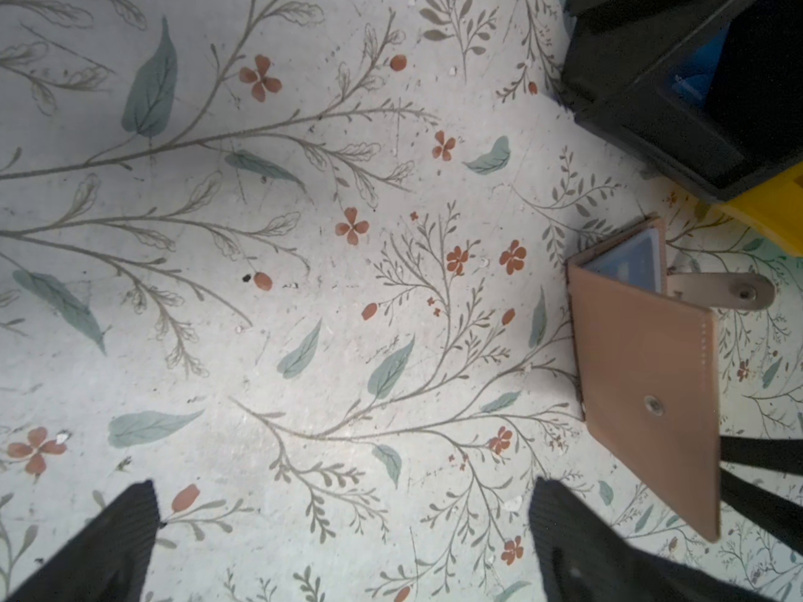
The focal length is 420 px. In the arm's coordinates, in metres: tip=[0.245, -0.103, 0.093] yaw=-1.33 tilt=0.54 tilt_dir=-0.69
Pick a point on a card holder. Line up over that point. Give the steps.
Card holder: pixel (645, 338)
Where the gripper would land: (257, 374)
Error right in the picture ≈ 0.155 m
Error up in the picture ≈ 0.007 m
Picture right, in the arm's axes = (cos(yaw), sin(yaw)) = (cos(-1.33), sin(-1.33)) = (0.238, -0.971)
Picture up, in the arm's axes = (-sin(yaw), cos(yaw)) = (0.971, 0.238)
Move = error right × picture right + error up × picture up = 0.155 × (0.238, -0.971) + 0.007 × (0.971, 0.238) = (0.044, -0.149) m
New position = tip + move = (0.245, -0.103) + (0.044, -0.149) = (0.289, -0.252) m
Length of the move = √(0.044² + (-0.149)²) = 0.155 m
Lined up before moving (within 0.02 m)? 0.155 ≥ 0.02, so no
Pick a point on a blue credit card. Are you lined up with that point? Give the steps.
Blue credit card: pixel (628, 263)
Where the gripper would land: (257, 374)
Error right in the picture ≈ 0.210 m
Error up in the picture ≈ 0.029 m
Picture right, in the arm's axes = (cos(yaw), sin(yaw)) = (cos(-1.33), sin(-1.33)) = (0.238, -0.971)
Picture up, in the arm's axes = (-sin(yaw), cos(yaw)) = (0.971, 0.238)
Move = error right × picture right + error up × picture up = 0.210 × (0.238, -0.971) + 0.029 × (0.971, 0.238) = (0.078, -0.197) m
New position = tip + move = (0.245, -0.103) + (0.078, -0.197) = (0.323, -0.300) m
Length of the move = √(0.078² + (-0.197)²) = 0.212 m
Lined up (within 0.02 m)? 0.212 ≥ 0.02, so no
